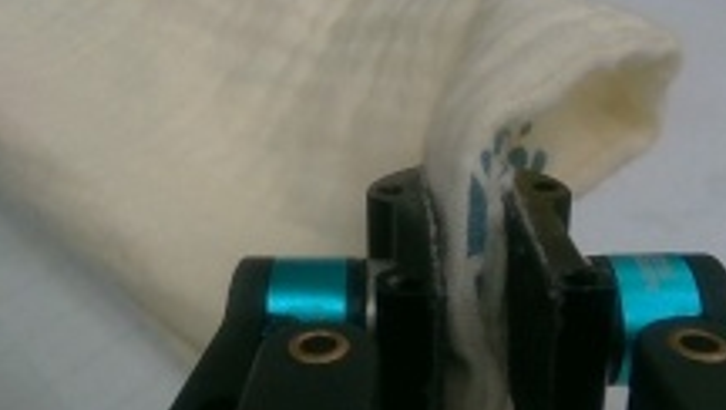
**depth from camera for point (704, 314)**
0.075 m.

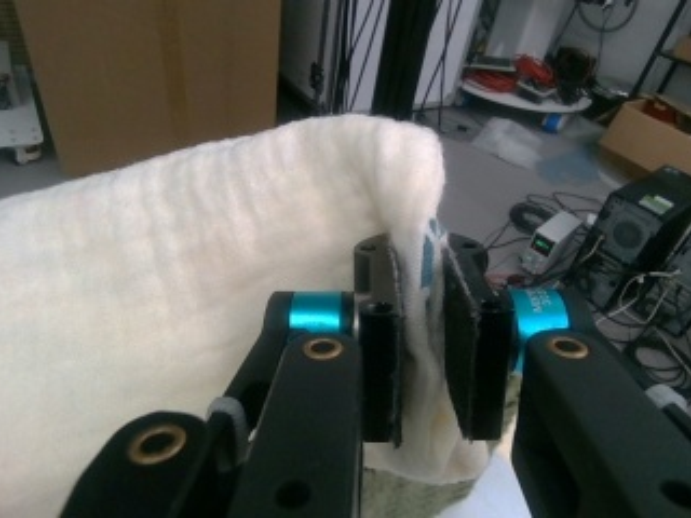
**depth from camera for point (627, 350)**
1.326 m.

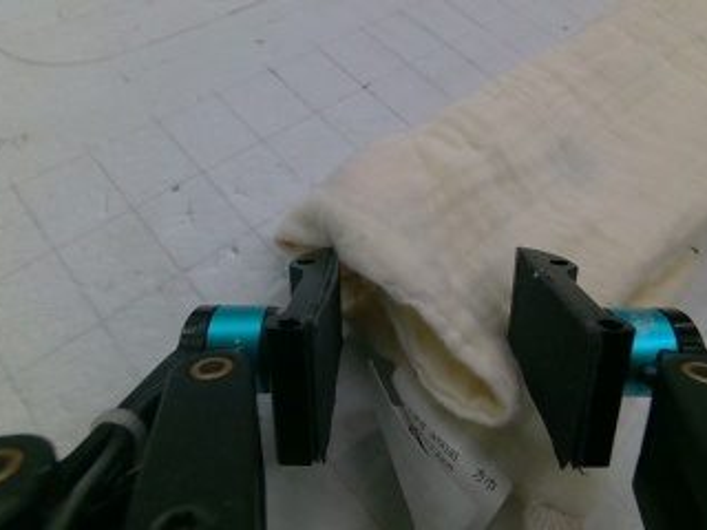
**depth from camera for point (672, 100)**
0.137 m.

